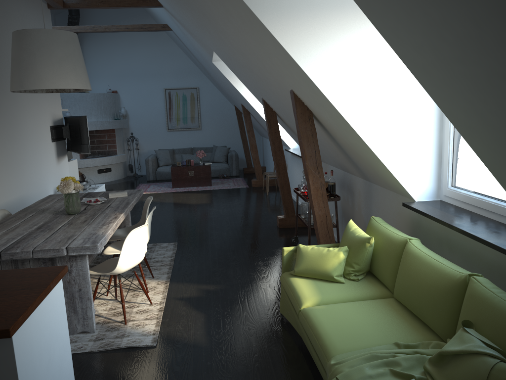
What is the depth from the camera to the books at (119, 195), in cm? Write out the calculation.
Opposite edges: (108, 195), (127, 193)
True size across the line of sight: about 21.8 cm
Size in pixels = sqrt((127 - 108)^2 + (195 - 193)^2) = 19 px
Focal length: about 440 px
Depth = focal length * true size / size in pixels = 440 * 21.8 / 19 = 504.8 cm
